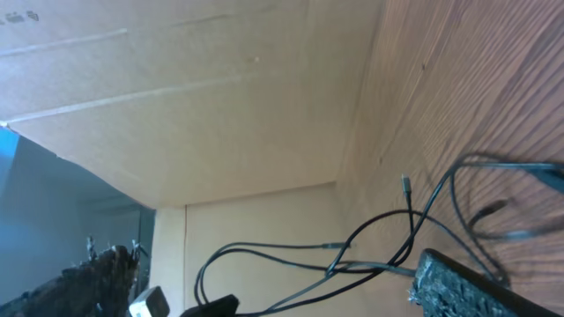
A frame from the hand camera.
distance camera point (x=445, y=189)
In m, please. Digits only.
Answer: 0.39
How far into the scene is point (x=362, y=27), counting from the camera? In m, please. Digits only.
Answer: 0.51
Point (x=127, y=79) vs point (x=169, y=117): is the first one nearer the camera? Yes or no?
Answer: yes
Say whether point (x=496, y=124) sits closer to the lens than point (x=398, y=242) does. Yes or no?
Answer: yes
